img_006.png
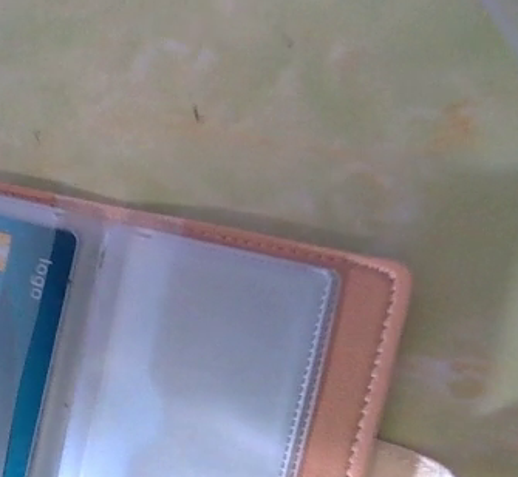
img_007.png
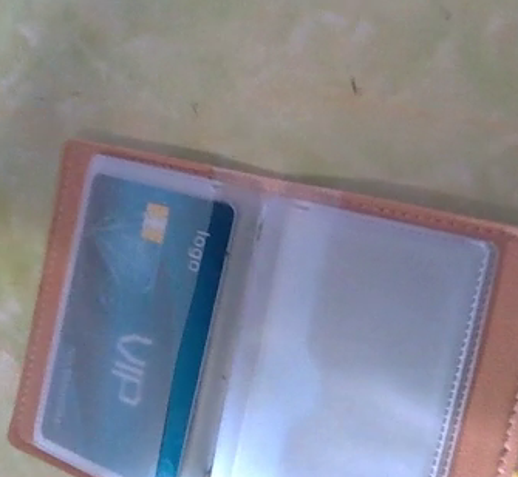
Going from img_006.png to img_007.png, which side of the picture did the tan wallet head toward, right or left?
right
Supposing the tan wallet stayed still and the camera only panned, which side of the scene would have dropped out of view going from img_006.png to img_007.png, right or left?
right
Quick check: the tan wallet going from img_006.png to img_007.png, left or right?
right
